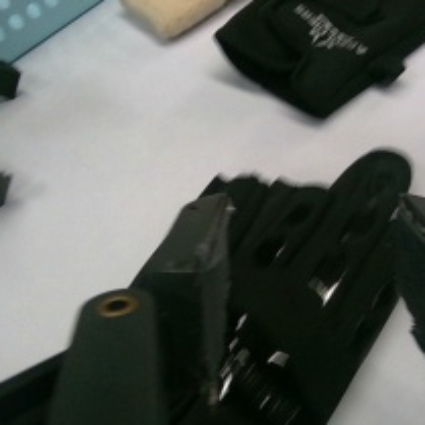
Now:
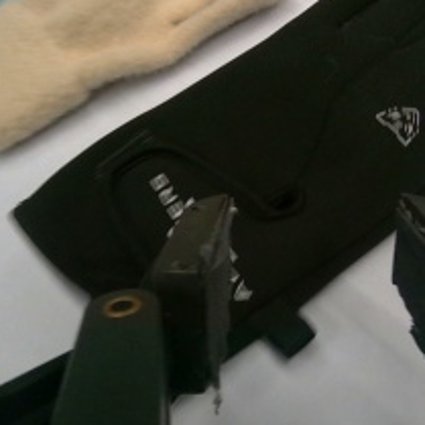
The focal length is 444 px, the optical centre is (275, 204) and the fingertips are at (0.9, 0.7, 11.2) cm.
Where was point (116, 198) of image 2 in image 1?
[275, 20]
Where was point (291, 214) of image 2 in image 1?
[378, 20]
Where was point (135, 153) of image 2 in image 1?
out of view
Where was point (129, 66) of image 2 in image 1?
out of view
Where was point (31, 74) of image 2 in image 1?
out of view
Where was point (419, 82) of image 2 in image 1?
out of view
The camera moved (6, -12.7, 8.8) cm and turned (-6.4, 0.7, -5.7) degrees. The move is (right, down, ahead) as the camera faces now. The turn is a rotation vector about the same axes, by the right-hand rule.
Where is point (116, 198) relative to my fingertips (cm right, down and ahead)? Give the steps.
In image 1: (275, 20)
Lens distortion: small
With the camera's turn undone = (275, 20) rotated by (6.4, -0.7, 5.7) degrees = (291, -40)
Disparity in y = -40 - 198 = -238 px
Pixels from centre = -40 - 204 = -244 px
Depth = (focal length × move down - pixels from centre × move ahead) / disparity = (444 × (-12.7) - (-244) × 8.8) / (-238) = (-5638.8 - (-2147.2)) / (-238) = -3491.6 / (-238) = 14.7 cm
Right of the camera = (x - centre x) × depth / focal length = (116 - 275) × 14.7 / 444 = -5.3 cm
Down from the camera = (y - centre y) × depth / focal length = (198 - 204) × 14.7 / 444 = -0.2 cm
Offset = (right, down, depth) - fingertips = (-5.3, -0.2, 14.7) - (0.9, 0.7, 11.2) = (-6.2, -0.9, 3.5) cm
Would closing now pinch that exact spot? no
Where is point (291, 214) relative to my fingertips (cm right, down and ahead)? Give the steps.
In image 1: (378, 20)
Lens distortion: small
With the camera's turn undone = (378, 20) rotated by (6.4, -0.7, 5.7) degrees = (399, -29)
Disparity in y = -29 - 214 = -243 px
Pixels from centre = -29 - 204 = -233 px
Depth = (focal length × move down - pixels from centre × move ahead) / disparity = (444 × (-12.7) - (-233) × 8.8) / (-243) = (-5638.8 - (-2050.4)) / (-243) = -3588.4 / (-243) = 14.8 cm
Right of the camera = (x - centre x) × depth / focal length = (291 - 275) × 14.8 / 444 = 0.5 cm
Down from the camera = (y - centre y) × depth / focal length = (214 - 204) × 14.8 / 444 = 0.3 cm
Offset = (right, down, depth) - fingertips = (0.5, 0.3, 14.8) - (0.9, 0.7, 11.2) = (-0.4, -0.4, 3.6) cm
Would closing now pinch that exact spot? no
